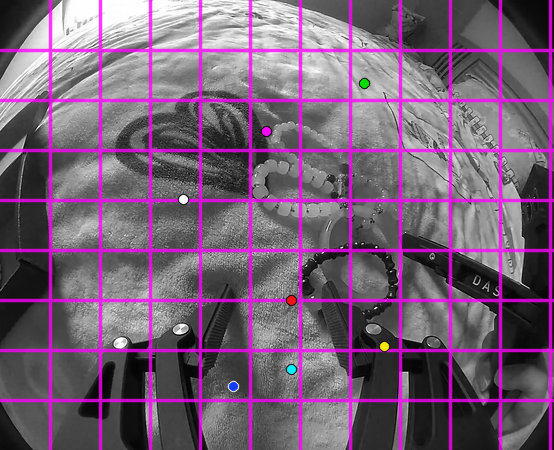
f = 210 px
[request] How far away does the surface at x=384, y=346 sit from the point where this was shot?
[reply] 2.5 inches
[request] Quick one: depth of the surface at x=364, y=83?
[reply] 10.3 inches
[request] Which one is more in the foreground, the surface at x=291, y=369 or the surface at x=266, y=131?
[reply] The surface at x=291, y=369
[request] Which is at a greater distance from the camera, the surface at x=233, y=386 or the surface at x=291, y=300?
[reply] The surface at x=291, y=300
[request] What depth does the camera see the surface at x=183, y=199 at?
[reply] 4.8 inches
